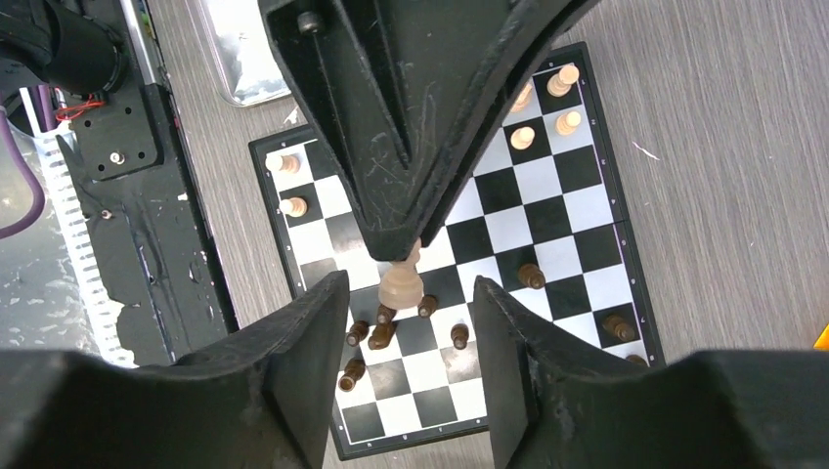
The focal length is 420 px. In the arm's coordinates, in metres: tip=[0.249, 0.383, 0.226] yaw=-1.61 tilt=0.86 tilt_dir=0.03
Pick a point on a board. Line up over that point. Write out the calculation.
Board: at (540, 210)
Spot straight below the gripper: (408, 283)
Error right in the image ≈ 0.086 m
Error up in the image ≈ 0.031 m
Image right, in the arm's axes = (cos(yaw), sin(yaw)) = (cos(-1.61), sin(-1.61)) = (-0.039, -0.999)
Image up, in the arm's axes = (-sin(yaw), cos(yaw)) = (0.999, -0.039)
Move = error right * image right + error up * image up = 0.086 * (-0.039, -0.999) + 0.031 * (0.999, -0.039) = (0.028, -0.087) m
Target = tip + move = (0.249, 0.383) + (0.028, -0.087) = (0.277, 0.296) m
Length of the move = sqrt(0.028^2 + (-0.087)^2) = 0.091 m
Lined up already (within 0.02 m)? 0.091 >= 0.02, so no
